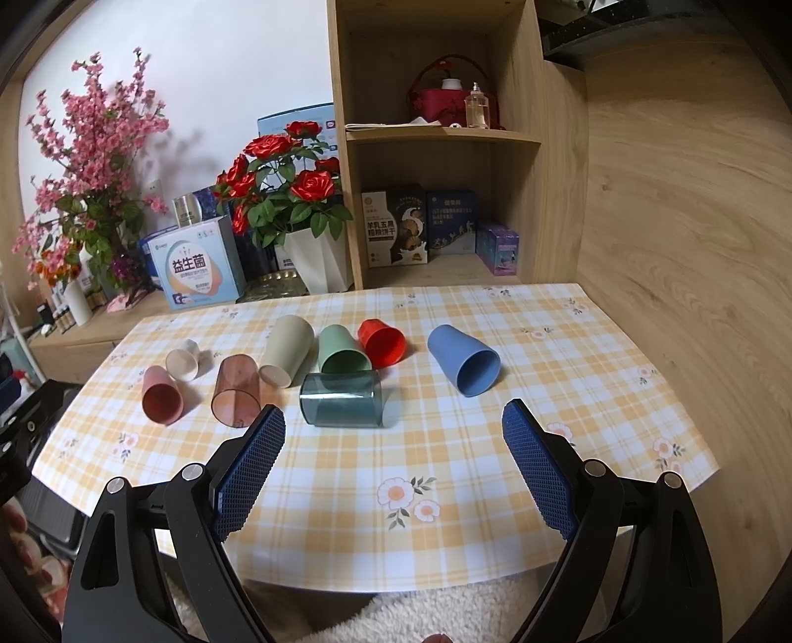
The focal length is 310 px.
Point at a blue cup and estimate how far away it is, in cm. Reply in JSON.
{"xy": [464, 360], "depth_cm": 37.2}
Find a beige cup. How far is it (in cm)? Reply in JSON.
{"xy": [287, 350], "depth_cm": 43.7}
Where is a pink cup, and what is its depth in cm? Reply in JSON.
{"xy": [161, 396], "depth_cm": 38.7}
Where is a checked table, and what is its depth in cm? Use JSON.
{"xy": [569, 317], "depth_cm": 55.4}
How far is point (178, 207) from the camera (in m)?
0.73
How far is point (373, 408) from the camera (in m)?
0.34
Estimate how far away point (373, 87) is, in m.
0.68
